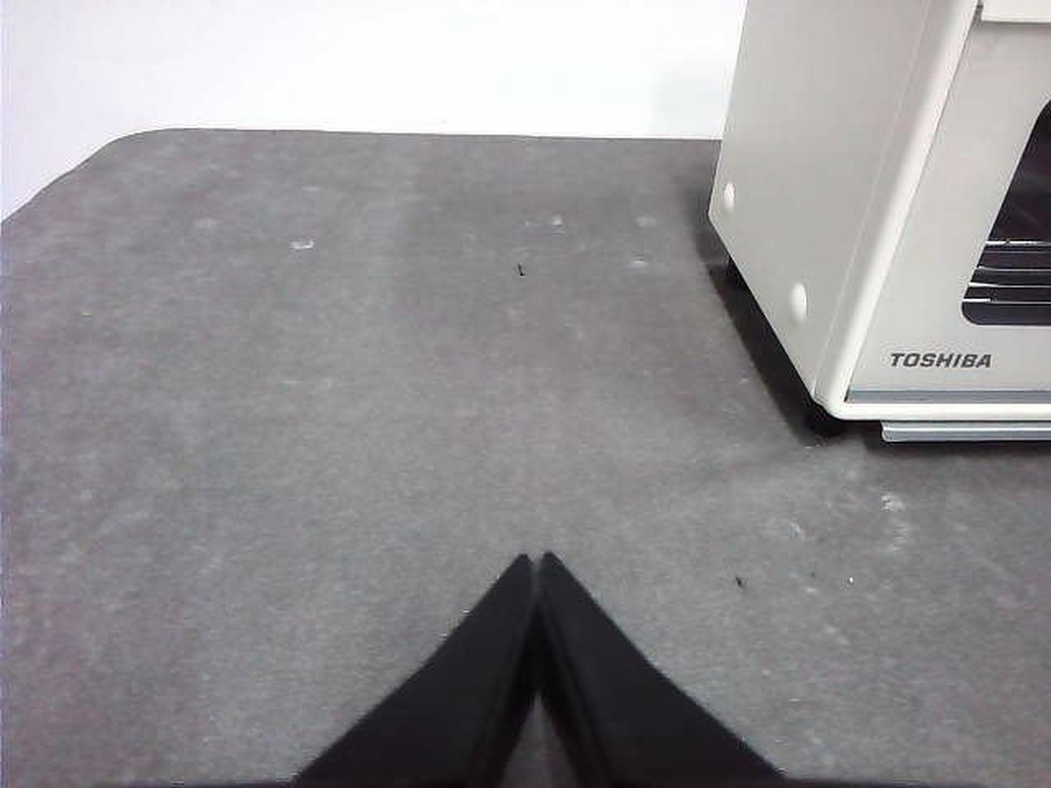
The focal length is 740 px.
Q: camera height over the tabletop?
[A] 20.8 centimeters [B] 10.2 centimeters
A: [A] 20.8 centimeters
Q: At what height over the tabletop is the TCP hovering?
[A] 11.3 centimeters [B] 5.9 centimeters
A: [A] 11.3 centimeters
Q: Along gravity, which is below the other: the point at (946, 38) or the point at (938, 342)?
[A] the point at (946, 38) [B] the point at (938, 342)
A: [B] the point at (938, 342)
